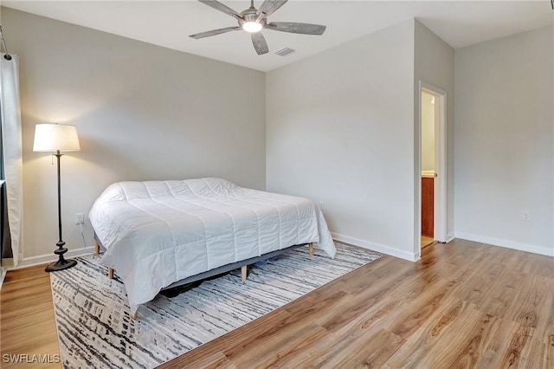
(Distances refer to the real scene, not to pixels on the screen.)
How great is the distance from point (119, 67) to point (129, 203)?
180cm

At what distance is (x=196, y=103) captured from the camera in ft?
13.9

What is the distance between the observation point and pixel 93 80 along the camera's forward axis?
3352 mm

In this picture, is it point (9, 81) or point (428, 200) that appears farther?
point (428, 200)

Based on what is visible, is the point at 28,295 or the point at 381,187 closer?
the point at 28,295

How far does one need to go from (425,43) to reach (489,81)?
1.17m

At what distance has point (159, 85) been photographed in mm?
3873

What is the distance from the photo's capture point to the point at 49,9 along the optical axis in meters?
2.88

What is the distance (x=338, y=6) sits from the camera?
2.83m

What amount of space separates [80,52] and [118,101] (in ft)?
2.06

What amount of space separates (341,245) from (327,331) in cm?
193

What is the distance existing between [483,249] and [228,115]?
4.07 metres

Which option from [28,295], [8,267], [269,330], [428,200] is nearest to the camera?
[269,330]

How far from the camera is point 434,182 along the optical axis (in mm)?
3928

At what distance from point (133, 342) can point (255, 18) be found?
2489mm

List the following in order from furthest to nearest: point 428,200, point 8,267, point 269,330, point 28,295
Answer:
point 428,200 → point 8,267 → point 28,295 → point 269,330

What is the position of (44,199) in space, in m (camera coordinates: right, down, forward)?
(-2.56, 0.17, 3.11)

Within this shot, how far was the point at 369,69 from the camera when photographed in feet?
11.5

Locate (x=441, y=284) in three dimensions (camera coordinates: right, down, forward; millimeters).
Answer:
(1509, 919, 2596)

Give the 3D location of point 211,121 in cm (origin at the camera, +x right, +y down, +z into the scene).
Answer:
(-103, -99, 444)

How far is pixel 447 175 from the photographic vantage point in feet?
12.6

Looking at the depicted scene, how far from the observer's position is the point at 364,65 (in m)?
3.55

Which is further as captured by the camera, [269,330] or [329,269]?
[329,269]
